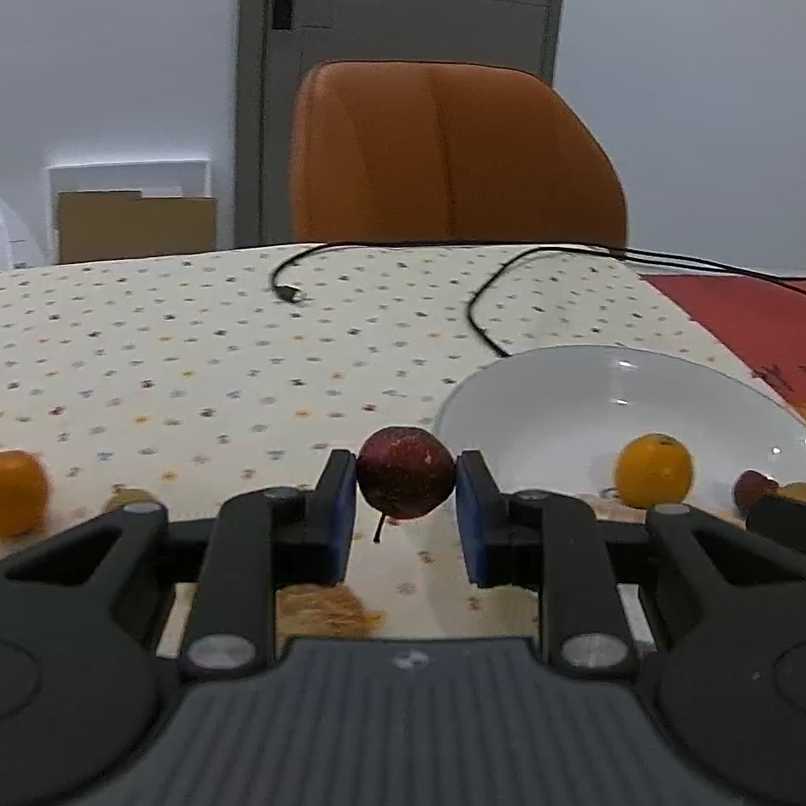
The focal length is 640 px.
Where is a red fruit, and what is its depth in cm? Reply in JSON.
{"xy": [404, 463], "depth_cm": 14.8}
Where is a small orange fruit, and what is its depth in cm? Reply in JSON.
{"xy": [5, 486], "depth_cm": 22.1}
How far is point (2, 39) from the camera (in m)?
1.317
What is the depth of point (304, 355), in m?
0.393
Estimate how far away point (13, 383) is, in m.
0.334
